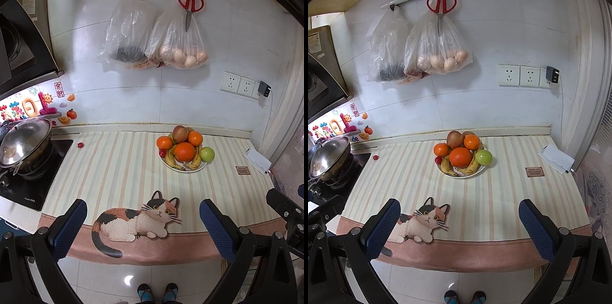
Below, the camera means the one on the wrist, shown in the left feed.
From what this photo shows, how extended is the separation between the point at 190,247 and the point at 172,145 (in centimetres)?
38.3

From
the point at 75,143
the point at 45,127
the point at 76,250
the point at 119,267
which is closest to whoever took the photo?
the point at 76,250

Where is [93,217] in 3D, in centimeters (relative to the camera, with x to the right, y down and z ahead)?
(-18.2, 20.7, 39.5)

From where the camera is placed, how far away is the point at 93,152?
59.7cm

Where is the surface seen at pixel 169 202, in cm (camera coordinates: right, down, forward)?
(6.0, 16.3, 44.5)

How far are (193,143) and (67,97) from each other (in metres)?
0.61

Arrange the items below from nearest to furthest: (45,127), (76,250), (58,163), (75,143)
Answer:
(76,250) → (45,127) → (58,163) → (75,143)

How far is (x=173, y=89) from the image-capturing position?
0.56 metres

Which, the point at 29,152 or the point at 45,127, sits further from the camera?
the point at 45,127

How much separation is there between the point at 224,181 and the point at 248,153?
0.24 metres

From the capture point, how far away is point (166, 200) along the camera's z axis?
1.479 feet

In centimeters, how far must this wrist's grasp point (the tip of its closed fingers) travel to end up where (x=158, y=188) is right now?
36.7

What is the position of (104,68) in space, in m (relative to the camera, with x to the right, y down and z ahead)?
(-0.182, -0.337, 0.485)

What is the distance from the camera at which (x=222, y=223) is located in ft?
0.26

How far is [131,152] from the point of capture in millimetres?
603

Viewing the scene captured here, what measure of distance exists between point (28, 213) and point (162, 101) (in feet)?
2.39

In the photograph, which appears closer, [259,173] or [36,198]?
[36,198]

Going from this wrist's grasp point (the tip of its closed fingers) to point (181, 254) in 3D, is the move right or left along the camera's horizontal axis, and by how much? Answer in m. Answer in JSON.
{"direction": "right", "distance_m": 0.097}

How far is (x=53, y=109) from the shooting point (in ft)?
1.98

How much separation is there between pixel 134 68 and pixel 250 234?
584mm

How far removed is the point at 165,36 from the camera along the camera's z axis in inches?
13.22

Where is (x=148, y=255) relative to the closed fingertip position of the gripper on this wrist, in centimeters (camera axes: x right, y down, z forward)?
(0.4, 24.4, 19.4)

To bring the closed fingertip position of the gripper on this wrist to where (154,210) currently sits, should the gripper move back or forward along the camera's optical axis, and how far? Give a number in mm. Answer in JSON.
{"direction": "forward", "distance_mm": 297}

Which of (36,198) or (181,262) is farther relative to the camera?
(36,198)

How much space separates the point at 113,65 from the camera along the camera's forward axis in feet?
1.57

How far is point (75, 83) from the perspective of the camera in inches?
20.43

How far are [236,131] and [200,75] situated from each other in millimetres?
373
